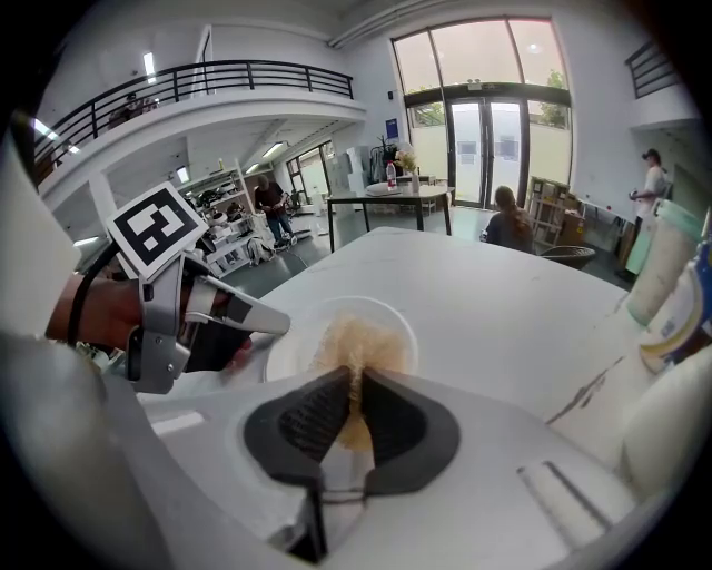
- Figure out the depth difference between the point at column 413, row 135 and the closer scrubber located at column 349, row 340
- In this image, the point at column 413, row 135 is behind the scrubber located at column 349, row 340 by roughly 307.3 cm.
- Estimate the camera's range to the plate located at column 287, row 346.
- The plate located at column 287, row 346 appears at a camera distance of 16.9 cm.
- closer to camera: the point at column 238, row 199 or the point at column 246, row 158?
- Of the point at column 238, row 199 and the point at column 246, row 158, the shallower in depth is the point at column 238, row 199.
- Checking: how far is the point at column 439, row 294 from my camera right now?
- The image puts the point at column 439, row 294 at a depth of 21.1 cm.
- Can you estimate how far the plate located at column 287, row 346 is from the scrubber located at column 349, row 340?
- The real-world distance between the scrubber located at column 349, row 340 and the plate located at column 287, row 346 is approximately 9.4 cm.
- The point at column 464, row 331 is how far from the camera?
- From where the picture was taken, the point at column 464, row 331 is about 16.0 cm away.
